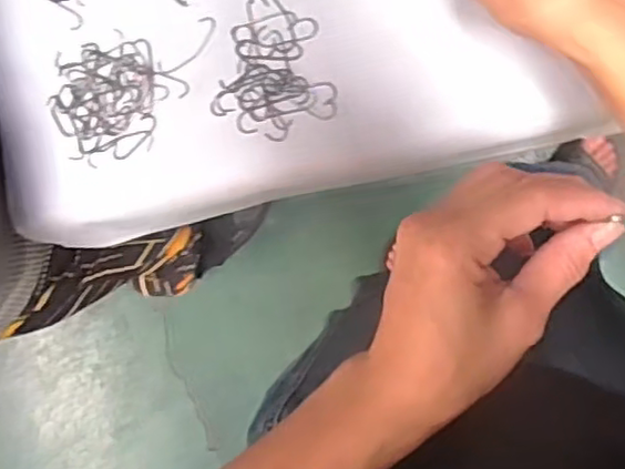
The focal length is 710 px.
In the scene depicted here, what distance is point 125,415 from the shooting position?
4.349 ft

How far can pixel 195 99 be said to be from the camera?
466mm

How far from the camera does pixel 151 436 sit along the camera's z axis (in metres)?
1.318

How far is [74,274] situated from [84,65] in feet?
0.723

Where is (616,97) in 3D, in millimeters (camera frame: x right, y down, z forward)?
(135, -61, 306)

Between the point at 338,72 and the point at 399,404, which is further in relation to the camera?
the point at 338,72

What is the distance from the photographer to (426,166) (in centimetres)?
44.8

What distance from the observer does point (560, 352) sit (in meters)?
0.472

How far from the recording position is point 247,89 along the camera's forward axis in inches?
18.09

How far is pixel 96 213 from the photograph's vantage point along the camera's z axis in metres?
0.491

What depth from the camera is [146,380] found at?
4.324ft

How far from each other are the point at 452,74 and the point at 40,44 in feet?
0.924

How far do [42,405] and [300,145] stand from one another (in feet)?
3.527

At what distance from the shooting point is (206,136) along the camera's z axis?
46.5 centimetres

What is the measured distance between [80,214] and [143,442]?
3.007 feet

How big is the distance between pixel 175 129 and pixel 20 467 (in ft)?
3.666

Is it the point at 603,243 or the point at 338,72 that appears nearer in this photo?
the point at 603,243

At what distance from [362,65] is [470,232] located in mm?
205

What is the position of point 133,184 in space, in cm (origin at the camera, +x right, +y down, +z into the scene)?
(-12.1, -3.5, 47.9)

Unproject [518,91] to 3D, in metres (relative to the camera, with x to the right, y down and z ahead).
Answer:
(0.128, -0.090, 0.430)
